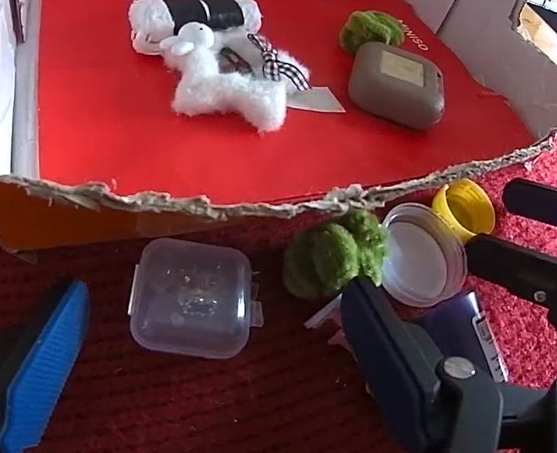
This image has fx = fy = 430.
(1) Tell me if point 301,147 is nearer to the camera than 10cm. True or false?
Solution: false
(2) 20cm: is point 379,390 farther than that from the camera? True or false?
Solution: false
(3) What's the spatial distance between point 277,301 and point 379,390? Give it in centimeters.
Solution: 5.7
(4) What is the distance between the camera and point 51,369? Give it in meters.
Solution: 0.084
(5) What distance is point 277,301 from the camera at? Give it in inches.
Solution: 5.6
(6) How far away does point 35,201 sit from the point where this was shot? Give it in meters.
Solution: 0.090
